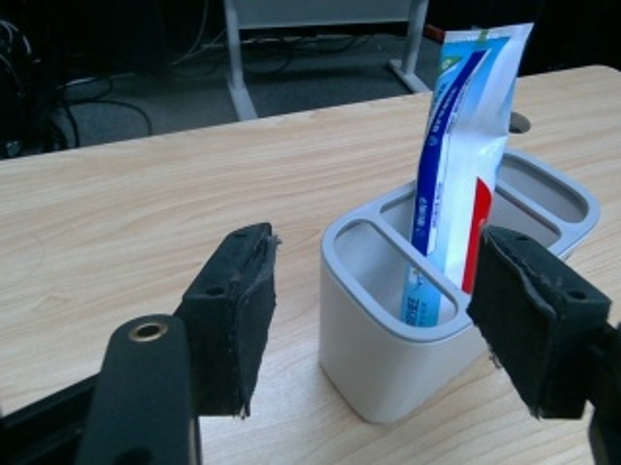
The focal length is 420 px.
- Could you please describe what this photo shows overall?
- A tube of toothpaste stands upright in a pale holder with several compartments, on a light wooden tabletop. Two dark gripper fingers reach in from the lower part of the view, on either side of the holder's near end. Behind the table, there are cables and the grey legs of some furniture on a dark floor.
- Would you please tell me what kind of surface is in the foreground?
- A light wood-grain tabletop
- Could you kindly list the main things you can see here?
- I can see a toothpaste tube, a pale compartmented holder, a wooden table, black gripper fingers, dark cables and grey furniture legs.
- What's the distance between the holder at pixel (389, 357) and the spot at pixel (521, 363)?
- 10.9 centimeters
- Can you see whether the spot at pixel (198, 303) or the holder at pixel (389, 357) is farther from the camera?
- the holder at pixel (389, 357)
